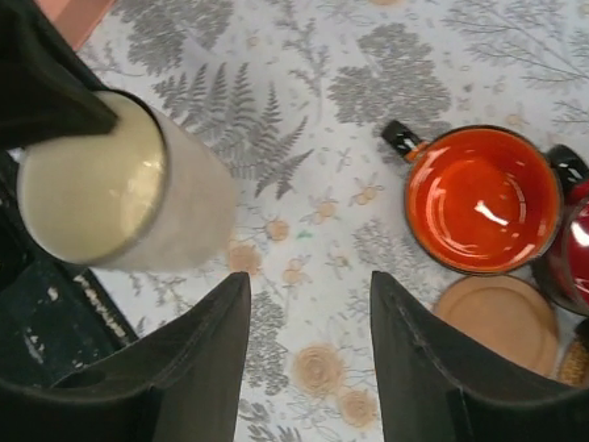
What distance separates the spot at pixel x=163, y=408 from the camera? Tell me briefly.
Estimated at 6.7 cm.

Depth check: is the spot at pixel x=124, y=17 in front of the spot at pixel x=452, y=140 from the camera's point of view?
no

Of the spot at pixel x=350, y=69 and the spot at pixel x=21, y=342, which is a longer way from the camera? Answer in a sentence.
The spot at pixel x=21, y=342 is further.

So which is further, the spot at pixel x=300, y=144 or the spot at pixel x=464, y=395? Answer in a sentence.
The spot at pixel x=300, y=144 is further away.

